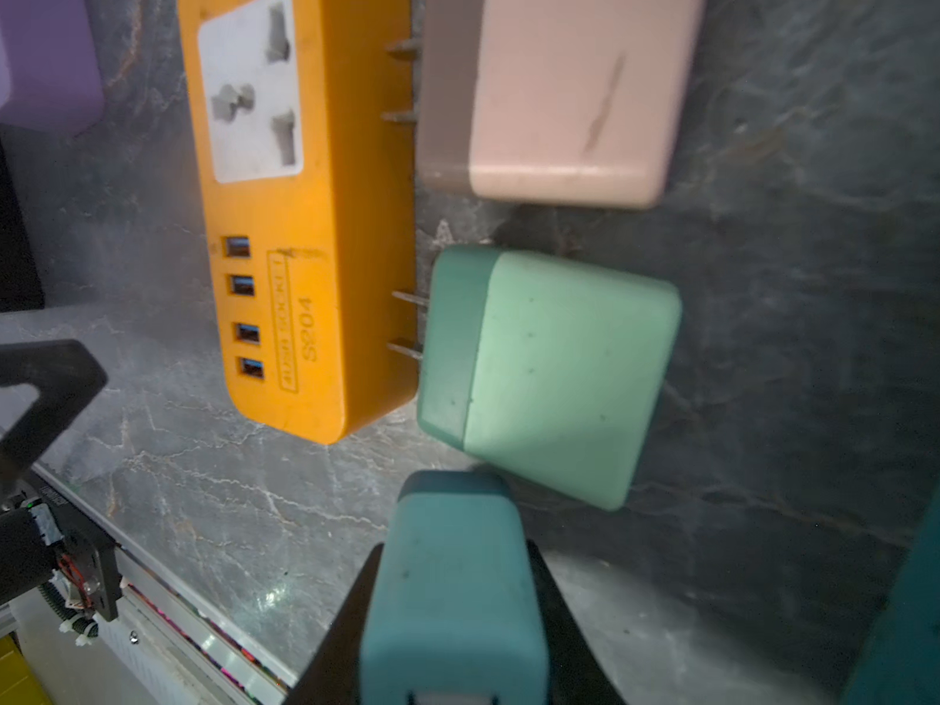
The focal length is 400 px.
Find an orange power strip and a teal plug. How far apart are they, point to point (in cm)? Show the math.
Orange power strip: at (305, 165), depth ≈ 8.6 cm
Teal plug: at (547, 336), depth ≈ 7.1 cm
Difference across the image ≈ 6.0 cm
Depth difference = 8.6 - 7.1 = 1.5 cm
Straight-line distance = √(difference across the image² + depth difference²) = √(6.0² + 1.5²) = 6.2 cm
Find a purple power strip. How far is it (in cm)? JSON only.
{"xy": [27, 47], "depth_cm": 16.0}
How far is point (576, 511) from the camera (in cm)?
10.3
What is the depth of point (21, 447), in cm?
11.5
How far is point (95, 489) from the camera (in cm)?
29.0
